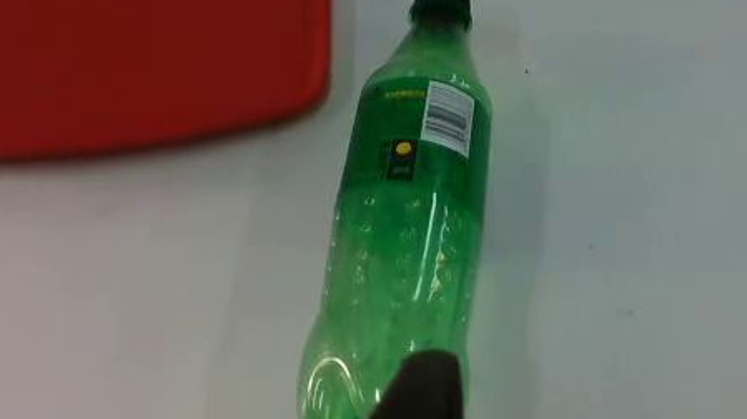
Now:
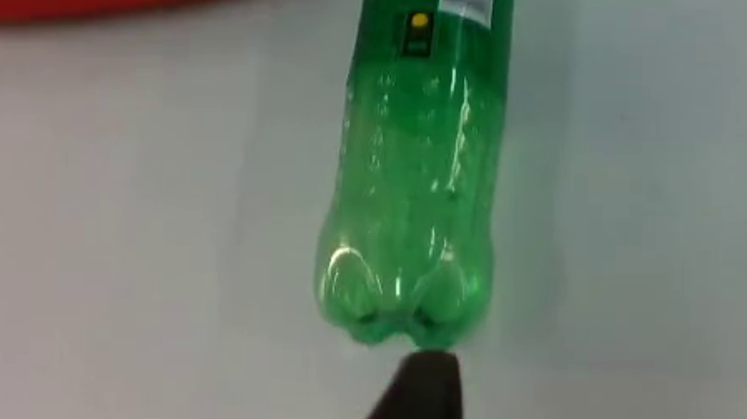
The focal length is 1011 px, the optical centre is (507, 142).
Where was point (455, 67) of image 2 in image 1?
[435, 190]
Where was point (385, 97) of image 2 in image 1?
[369, 216]
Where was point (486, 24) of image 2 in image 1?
[464, 153]
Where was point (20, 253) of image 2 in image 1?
[14, 372]
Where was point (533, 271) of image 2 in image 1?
[508, 388]
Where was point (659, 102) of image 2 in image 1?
[627, 229]
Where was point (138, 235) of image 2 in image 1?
[129, 354]
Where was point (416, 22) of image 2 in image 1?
[400, 149]
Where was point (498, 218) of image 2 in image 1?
[475, 338]
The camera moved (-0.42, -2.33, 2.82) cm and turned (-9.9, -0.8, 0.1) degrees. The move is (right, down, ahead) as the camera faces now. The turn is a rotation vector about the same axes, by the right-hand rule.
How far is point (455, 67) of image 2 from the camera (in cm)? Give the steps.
Same point in image 1: (435, 190)
Lens distortion: small
Corrected for the turn = (435, 190) rotated by (9.9, 0.8, -0.1) degrees = (449, 15)
Shift in y = 15 - 67 = -52 px
Pixels from centre = 15 - 142 = -127 px
Depth = (focal length × move down - pixels from centre × move ahead) / shift = (1011 × (-2.33) - (-127) × 2.82) / (-52) = (-2355.63 - (-358.14)) / (-52) = -1997.49 / (-52) = 38.4 cm
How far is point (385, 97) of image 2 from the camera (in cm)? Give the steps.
Same point in image 1: (369, 216)
Lens distortion: small
Corrected for the turn = (369, 216) rotated by (9.9, 0.8, -0.1) degrees = (383, 41)
Shift in y = 41 - 97 = -56 px
Pixels from centre = 41 - 142 = -101 px
Depth = (focal length × move down - pixels from centre × move ahead) / shift = (1011 × (-2.33) - (-101) × 2.82) / (-56) = (-2355.63 - (-284.82)) / (-56) = -2070.81 / (-56) = 37.0 cm
